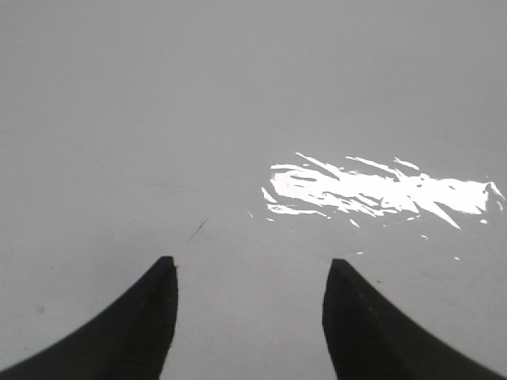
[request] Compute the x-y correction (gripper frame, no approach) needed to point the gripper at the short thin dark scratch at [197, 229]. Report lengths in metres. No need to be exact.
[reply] 0.03m left, 0.04m down
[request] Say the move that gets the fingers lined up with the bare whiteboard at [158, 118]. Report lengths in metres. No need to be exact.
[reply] 0.06m left, 0.02m up
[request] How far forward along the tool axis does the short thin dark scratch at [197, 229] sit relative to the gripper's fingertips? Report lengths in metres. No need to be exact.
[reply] 0.10m
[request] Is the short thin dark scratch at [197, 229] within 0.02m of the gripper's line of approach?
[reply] No
